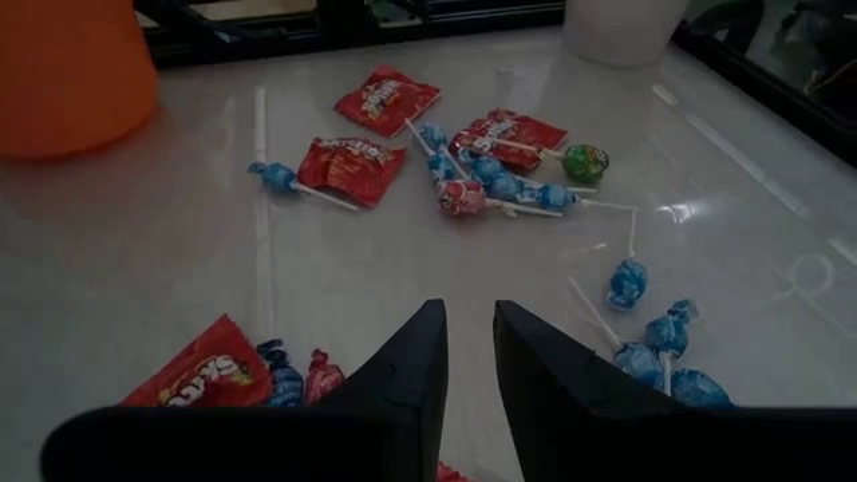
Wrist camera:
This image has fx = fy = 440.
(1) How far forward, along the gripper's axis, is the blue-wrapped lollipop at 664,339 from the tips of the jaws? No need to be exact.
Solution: about 0.10 m
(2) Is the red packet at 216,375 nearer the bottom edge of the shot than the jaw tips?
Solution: yes
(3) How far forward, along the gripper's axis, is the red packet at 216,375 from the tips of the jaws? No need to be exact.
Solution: about 0.07 m
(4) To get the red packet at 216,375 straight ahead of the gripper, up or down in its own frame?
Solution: down
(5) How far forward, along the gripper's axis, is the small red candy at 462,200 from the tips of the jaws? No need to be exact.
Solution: about 0.19 m
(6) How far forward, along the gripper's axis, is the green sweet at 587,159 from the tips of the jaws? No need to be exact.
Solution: about 0.23 m
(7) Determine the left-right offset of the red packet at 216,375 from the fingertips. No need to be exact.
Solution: left 0.11 m
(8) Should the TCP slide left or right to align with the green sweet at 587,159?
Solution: right
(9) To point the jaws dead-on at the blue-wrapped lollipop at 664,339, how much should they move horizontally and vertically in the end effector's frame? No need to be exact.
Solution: right 0.11 m, down 0.07 m
